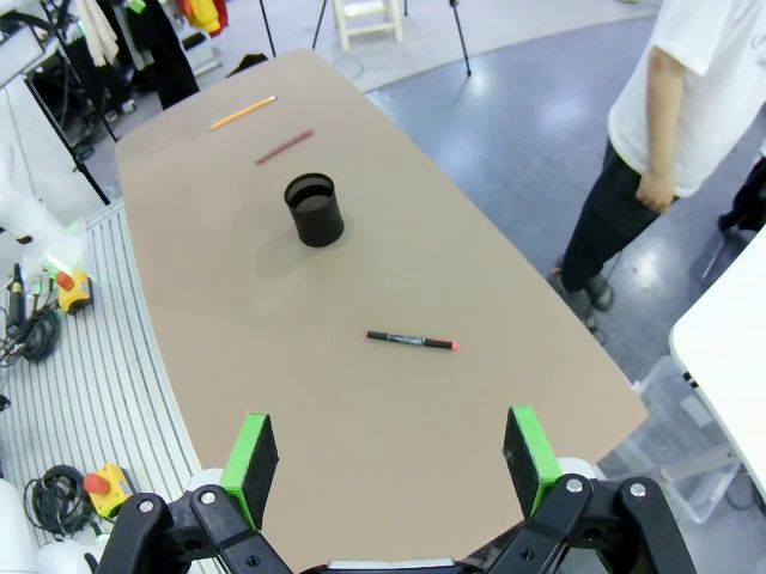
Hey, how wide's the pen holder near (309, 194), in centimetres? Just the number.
7.2

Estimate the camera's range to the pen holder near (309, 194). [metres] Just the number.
0.705

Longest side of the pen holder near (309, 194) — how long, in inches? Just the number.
4.7

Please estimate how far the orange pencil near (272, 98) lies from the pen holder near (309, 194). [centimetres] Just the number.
43.3

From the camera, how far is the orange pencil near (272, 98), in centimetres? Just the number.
96.3

